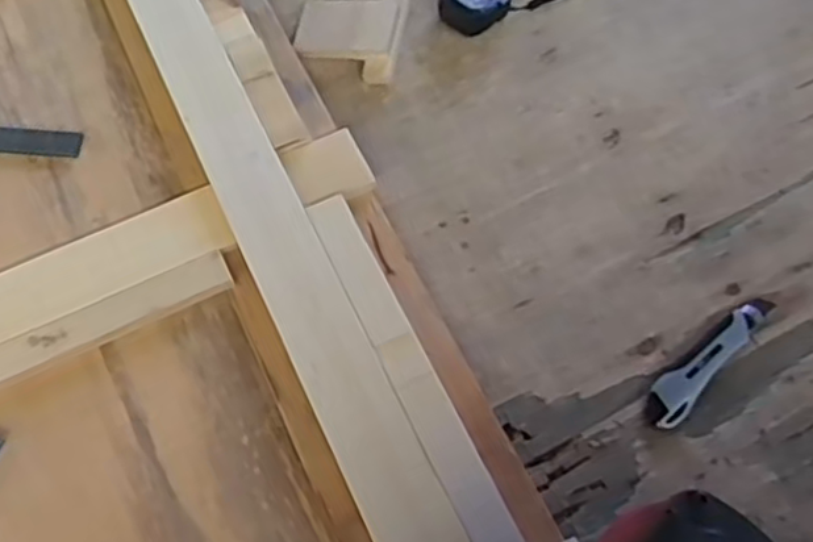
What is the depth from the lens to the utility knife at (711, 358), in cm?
77.2
